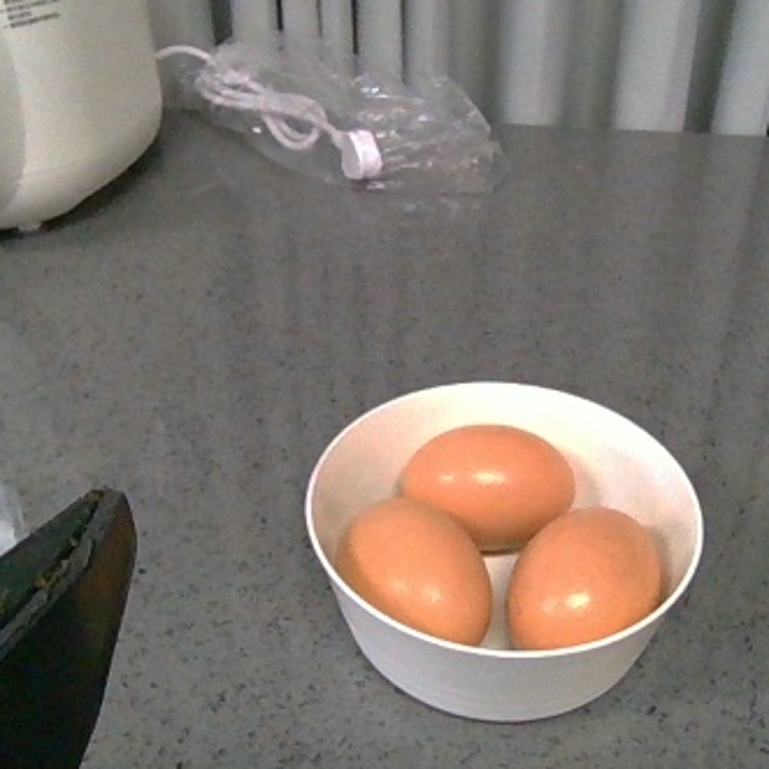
Could you tell me the side and height adjustment to line the gripper up with the white bowl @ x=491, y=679?
=> 0.011 m right; 0.135 m down
From where this photo was taken, how far away is the white bowl?
=> 0.244 m
